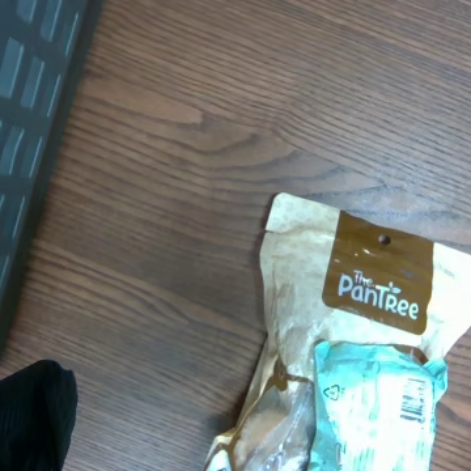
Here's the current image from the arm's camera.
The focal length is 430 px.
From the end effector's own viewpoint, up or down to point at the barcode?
down
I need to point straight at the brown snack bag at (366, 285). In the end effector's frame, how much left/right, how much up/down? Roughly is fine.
right: 0.06 m / down: 0.07 m
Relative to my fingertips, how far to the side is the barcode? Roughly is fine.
right: 0.08 m
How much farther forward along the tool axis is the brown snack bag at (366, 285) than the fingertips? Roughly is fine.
0.15 m
